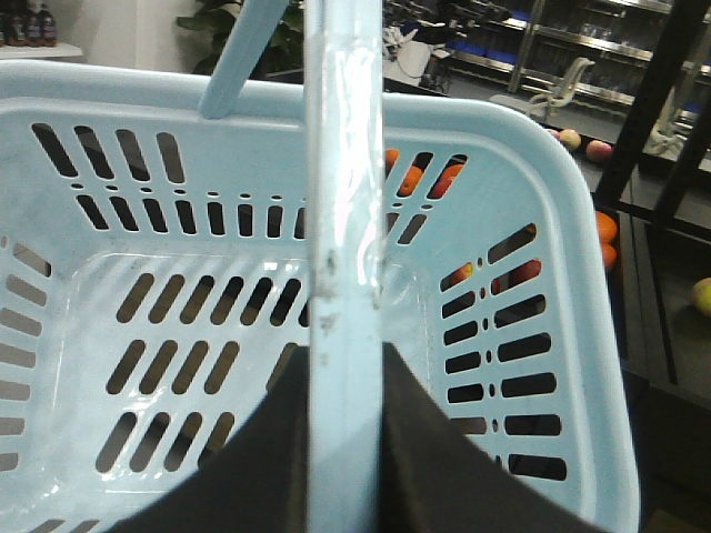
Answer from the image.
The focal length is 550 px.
What's the distance from my viewpoint to the spot at pixel <166, 353>, in cm? Just the number. 32.2
Tell me which of the spot at pixel <611, 207> and the spot at pixel <119, 245> sits nearer to the lens. spot at pixel <119, 245>
What's the depth to the spot at pixel <680, 29>, in cm? Just the number. 114.6
Give the depth of the spot at pixel <158, 405> relative to the camera. (Unit: cm) Just the number. 30.7
